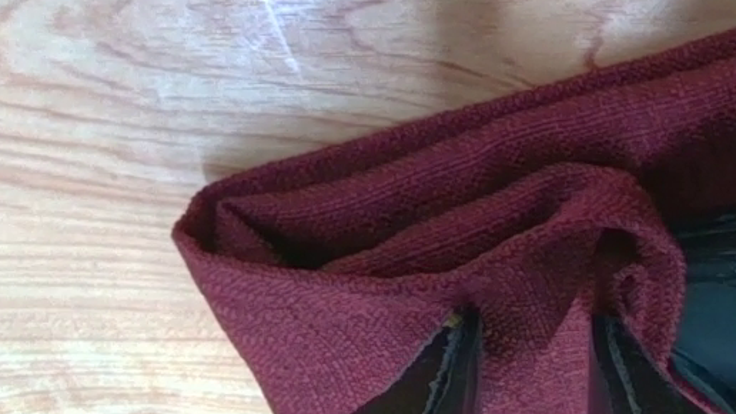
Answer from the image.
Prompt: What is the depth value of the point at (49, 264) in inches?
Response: 7.2 in

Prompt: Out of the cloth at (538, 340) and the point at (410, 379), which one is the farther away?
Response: the cloth at (538, 340)

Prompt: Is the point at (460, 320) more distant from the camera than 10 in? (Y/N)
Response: N

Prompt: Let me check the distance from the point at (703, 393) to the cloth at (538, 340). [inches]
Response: 1.1 in

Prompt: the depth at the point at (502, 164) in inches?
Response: 5.9 in

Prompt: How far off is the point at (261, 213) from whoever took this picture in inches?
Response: 6.3 in

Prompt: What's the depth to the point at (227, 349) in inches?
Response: 7.6 in

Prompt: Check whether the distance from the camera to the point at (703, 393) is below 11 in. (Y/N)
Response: Y

